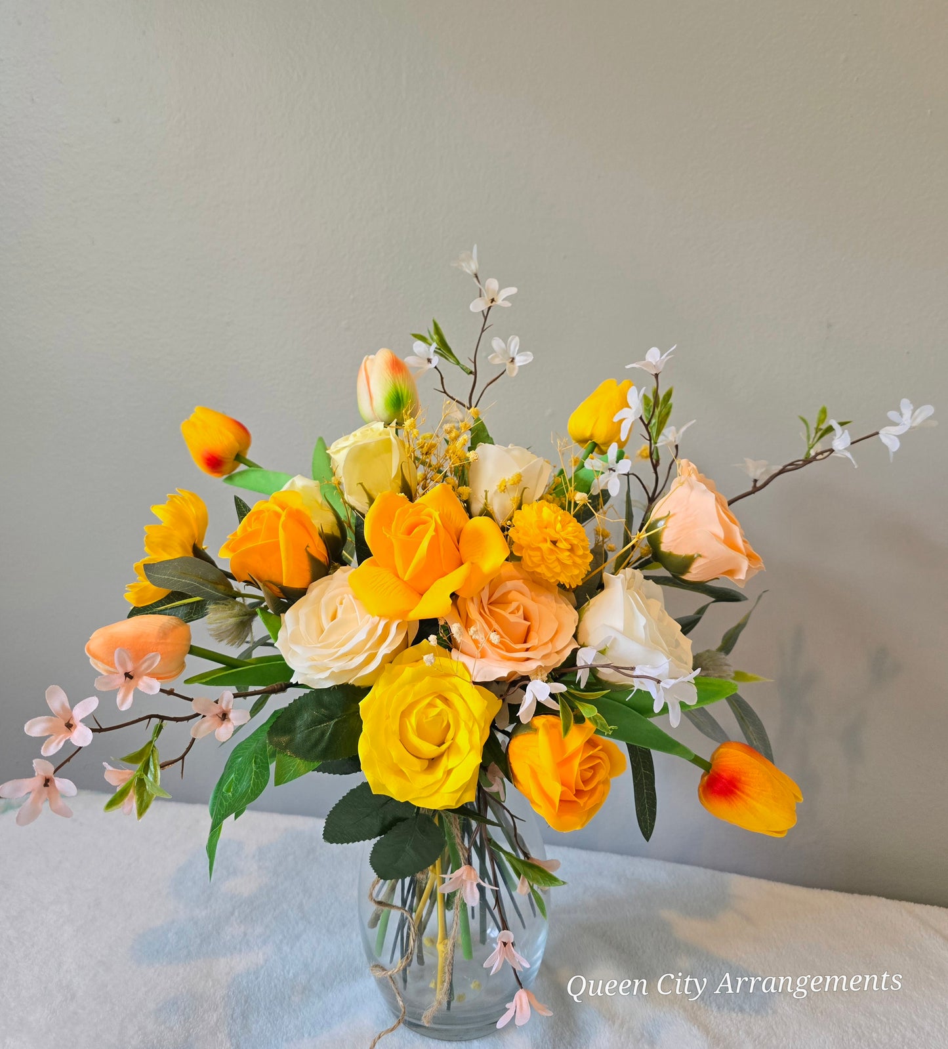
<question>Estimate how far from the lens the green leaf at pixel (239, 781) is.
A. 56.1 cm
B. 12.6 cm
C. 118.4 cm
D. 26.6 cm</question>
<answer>A.</answer>
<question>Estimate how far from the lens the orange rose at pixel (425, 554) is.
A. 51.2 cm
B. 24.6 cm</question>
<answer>A.</answer>
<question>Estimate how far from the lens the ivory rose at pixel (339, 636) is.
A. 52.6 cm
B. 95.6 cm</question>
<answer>A.</answer>
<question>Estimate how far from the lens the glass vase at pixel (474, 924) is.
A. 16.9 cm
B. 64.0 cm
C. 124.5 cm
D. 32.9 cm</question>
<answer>B.</answer>
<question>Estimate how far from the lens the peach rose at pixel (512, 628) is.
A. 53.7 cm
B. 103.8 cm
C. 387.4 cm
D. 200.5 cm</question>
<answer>A.</answer>
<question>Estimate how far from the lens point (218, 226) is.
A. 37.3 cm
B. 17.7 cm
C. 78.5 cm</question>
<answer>C.</answer>
